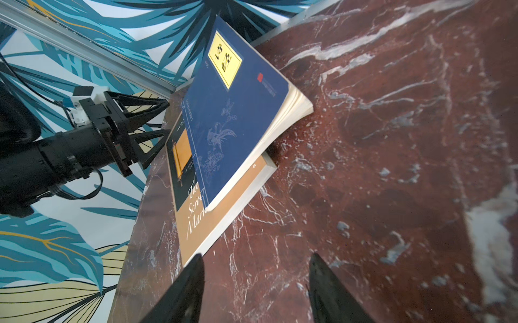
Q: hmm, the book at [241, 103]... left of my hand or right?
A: That's left.
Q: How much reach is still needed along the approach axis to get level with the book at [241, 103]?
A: 10.7 centimeters forward.
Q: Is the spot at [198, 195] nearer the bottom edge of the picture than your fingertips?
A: No.
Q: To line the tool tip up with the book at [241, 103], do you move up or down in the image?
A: Shift up, then it points at the book at [241, 103].
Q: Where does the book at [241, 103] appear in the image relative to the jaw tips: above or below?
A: The book at [241, 103] appears above the jaw tips in the image.
